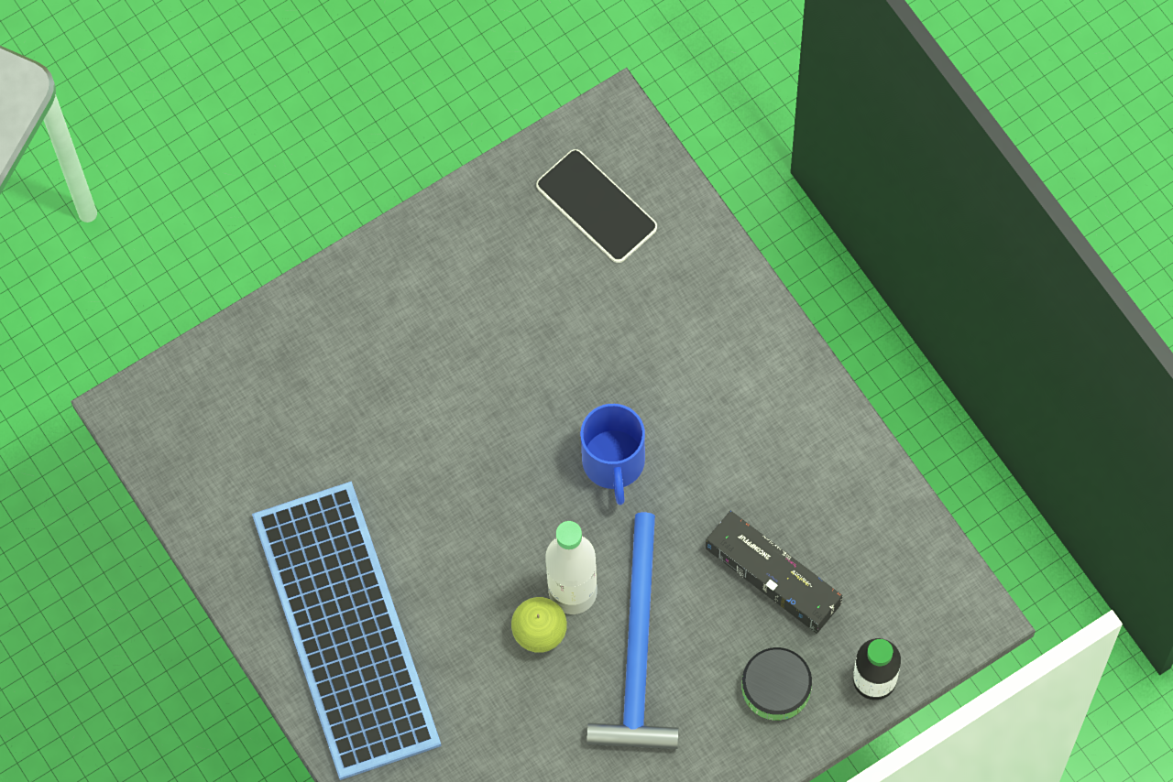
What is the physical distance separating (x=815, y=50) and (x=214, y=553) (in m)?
1.143

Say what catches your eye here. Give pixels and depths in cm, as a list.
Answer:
- mug (613, 447): 477.2 cm
- keyboard (346, 631): 468.4 cm

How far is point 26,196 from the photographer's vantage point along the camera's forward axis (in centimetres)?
571.2

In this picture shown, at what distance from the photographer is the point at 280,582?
15.445 feet

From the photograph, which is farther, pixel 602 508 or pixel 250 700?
pixel 250 700

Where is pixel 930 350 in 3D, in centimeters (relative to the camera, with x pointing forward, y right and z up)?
(555.5, 50.1, 5.9)

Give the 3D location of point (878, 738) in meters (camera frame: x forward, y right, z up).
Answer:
(5.400, 0.414, -0.493)

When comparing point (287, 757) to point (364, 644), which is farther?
point (287, 757)

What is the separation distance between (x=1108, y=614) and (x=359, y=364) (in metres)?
1.034

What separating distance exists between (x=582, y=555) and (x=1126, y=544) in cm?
100.0

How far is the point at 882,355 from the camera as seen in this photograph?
560.0cm

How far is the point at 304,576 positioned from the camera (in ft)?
15.442

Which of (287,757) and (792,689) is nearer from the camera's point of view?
(792,689)

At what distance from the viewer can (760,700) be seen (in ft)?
15.168

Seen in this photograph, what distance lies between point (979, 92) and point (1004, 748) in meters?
1.449

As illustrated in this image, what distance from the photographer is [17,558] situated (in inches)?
217.13

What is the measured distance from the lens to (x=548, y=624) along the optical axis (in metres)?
4.635

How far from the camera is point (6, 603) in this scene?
5.491m
